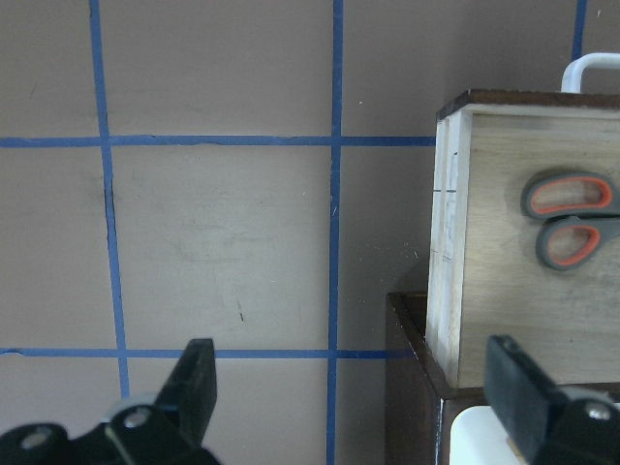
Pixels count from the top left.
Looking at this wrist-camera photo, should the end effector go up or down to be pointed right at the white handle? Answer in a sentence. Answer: Nudge it up.
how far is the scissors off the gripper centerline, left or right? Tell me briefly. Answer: About 0.195 m to the right.
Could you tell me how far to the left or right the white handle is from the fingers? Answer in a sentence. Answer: My estimate is 0.180 m to the right.
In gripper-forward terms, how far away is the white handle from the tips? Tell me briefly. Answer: Looks like 0.192 m.
